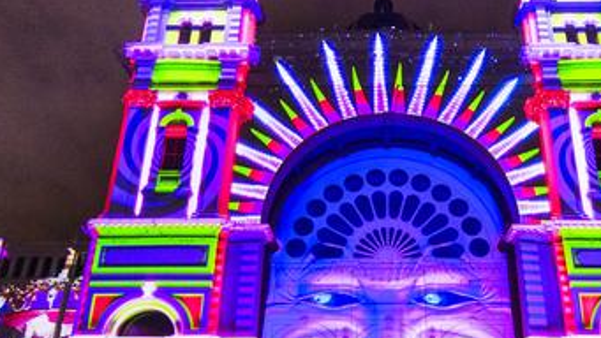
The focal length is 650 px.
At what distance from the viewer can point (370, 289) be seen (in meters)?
22.7

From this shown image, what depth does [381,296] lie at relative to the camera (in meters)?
22.5

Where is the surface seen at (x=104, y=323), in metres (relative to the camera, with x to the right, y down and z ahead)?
(-5.96, 4.76, 21.05)

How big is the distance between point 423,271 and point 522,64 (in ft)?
29.7

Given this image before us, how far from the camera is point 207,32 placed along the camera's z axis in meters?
26.6

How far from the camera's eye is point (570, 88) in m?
23.6

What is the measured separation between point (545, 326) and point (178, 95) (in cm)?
1527

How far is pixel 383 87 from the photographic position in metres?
24.6

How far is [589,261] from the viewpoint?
2041 centimetres

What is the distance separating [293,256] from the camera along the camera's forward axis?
942 inches

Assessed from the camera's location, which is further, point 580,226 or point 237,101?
point 237,101

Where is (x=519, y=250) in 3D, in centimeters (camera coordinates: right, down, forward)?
(736, 276, 2133)

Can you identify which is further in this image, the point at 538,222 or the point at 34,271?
the point at 34,271

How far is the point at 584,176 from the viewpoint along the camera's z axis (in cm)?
2176

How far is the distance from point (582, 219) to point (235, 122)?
12673 mm

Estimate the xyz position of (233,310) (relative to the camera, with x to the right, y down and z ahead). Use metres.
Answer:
(-2.07, 4.48, 21.05)

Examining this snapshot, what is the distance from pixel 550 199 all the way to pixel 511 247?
6.96ft

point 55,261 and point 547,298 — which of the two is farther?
point 55,261

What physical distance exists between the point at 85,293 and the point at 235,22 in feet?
37.8

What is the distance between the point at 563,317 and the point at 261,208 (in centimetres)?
1052

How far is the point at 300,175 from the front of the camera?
980 inches
